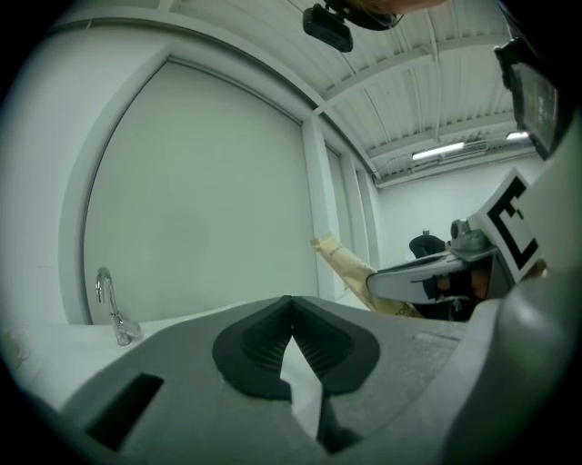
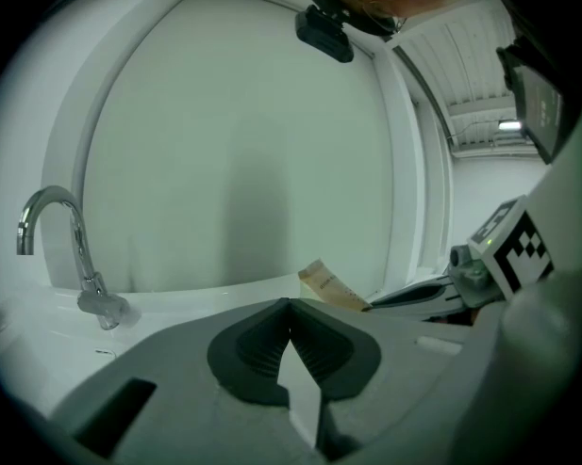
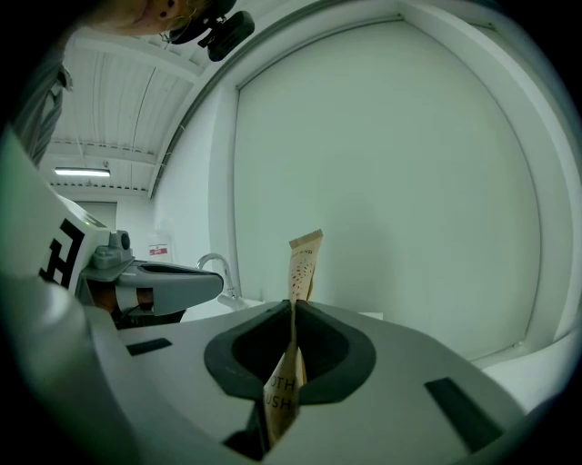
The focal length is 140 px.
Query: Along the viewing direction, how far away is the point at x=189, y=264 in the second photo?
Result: About 0.36 meters
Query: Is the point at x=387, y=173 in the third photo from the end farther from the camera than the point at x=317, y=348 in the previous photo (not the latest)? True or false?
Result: True
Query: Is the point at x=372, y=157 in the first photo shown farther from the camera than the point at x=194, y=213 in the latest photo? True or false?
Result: True
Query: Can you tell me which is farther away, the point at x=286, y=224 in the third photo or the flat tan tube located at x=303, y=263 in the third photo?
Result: The point at x=286, y=224 in the third photo
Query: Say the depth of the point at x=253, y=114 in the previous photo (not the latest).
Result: About 0.39 meters
